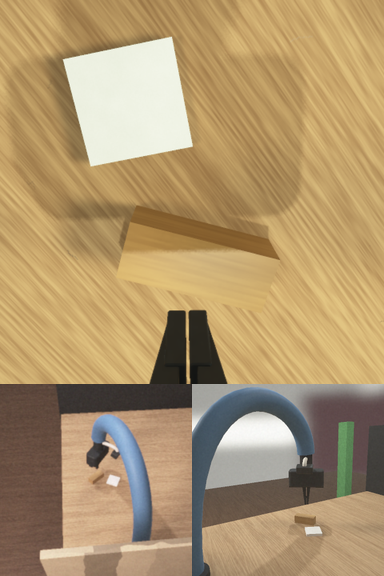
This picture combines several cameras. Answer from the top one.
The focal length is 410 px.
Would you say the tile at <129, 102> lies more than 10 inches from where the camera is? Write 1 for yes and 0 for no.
0

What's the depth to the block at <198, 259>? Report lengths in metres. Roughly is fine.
The block at <198, 259> sits about 0.21 metres away.

